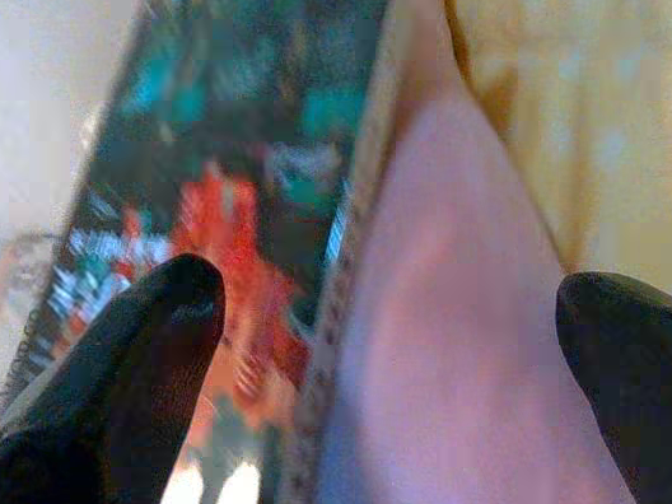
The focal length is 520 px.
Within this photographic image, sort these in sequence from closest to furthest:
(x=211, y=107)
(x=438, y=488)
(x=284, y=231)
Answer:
(x=438, y=488), (x=284, y=231), (x=211, y=107)

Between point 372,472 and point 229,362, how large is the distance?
42 mm

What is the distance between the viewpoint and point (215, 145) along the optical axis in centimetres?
16.5

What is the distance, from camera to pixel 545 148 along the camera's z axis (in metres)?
0.145

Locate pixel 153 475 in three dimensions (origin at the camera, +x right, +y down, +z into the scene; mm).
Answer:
(-26, 32, 74)

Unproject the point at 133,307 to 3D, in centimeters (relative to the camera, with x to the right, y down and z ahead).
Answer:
(-3.0, 0.8, 7.8)

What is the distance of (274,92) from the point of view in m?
0.158

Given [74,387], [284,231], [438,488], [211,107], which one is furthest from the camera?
[211,107]

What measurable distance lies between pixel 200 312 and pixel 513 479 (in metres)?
0.066

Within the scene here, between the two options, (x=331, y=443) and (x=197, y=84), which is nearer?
(x=331, y=443)

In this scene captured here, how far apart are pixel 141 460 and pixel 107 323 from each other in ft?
0.062

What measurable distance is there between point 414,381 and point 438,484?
20mm

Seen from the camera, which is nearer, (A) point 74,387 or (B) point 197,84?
(A) point 74,387

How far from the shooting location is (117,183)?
0.195 metres

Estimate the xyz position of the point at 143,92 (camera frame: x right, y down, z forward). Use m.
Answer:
(-0.079, -0.065, 0.213)

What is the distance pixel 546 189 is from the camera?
14.0 cm

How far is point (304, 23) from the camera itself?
16.3cm

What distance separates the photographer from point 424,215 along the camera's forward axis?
0.132m

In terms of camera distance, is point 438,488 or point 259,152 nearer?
point 438,488

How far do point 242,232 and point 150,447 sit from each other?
0.075 meters

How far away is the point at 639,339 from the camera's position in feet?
0.247

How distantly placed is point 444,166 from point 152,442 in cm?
10.3

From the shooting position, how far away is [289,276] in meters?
0.125
